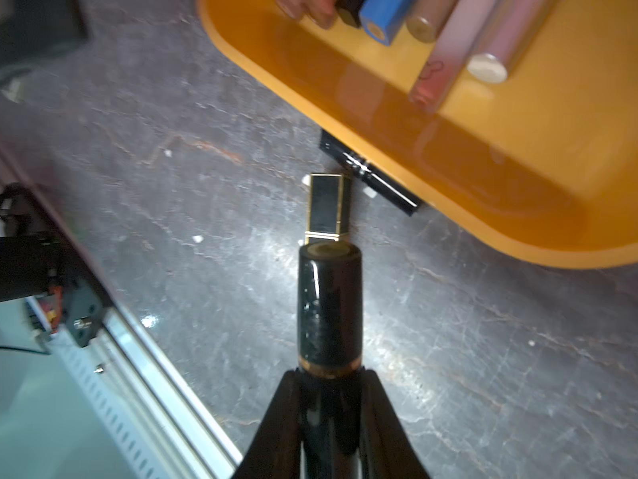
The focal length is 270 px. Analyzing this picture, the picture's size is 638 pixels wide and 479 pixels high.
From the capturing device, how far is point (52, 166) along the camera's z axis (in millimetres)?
325

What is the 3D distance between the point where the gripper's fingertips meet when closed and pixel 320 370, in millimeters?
25

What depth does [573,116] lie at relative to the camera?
13.4 cm

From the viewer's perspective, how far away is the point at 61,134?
0.31 m

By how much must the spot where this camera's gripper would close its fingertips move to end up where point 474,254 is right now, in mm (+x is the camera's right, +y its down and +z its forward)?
(90, -41, 63)

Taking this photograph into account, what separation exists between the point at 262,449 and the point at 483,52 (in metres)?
0.18

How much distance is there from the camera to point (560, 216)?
5.22 inches

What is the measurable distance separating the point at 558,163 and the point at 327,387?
0.523 ft

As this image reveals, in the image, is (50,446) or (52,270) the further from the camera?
(50,446)

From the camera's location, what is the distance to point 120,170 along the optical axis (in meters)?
0.28

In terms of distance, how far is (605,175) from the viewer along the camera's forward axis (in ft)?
0.42

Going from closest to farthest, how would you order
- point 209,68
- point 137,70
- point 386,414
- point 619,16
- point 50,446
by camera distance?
point 386,414, point 619,16, point 209,68, point 137,70, point 50,446

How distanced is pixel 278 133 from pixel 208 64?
0.295 ft

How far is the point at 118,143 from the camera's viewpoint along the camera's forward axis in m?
0.28

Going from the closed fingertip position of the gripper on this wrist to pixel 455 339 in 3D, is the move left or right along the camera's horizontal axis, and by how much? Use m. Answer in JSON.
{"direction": "right", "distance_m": 0.082}

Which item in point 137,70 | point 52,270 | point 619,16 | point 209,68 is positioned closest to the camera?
point 619,16

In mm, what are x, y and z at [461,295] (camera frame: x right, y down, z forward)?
(89, 32, 163)

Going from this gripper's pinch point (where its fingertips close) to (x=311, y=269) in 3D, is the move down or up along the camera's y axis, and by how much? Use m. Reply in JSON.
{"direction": "up", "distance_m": 0.041}

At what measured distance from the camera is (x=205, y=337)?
249 millimetres

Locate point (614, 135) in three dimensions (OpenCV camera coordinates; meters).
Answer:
(0.149, -0.048, 0.128)

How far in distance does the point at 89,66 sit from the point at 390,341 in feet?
1.27

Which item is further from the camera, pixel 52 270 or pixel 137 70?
pixel 52 270

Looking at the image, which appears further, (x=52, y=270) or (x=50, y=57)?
(x=52, y=270)

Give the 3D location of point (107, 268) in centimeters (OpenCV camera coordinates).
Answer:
(-22.7, 2.8, 29.7)

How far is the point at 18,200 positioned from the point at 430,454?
49.8cm

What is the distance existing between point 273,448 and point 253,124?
0.665 ft

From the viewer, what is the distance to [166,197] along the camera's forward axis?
256 millimetres
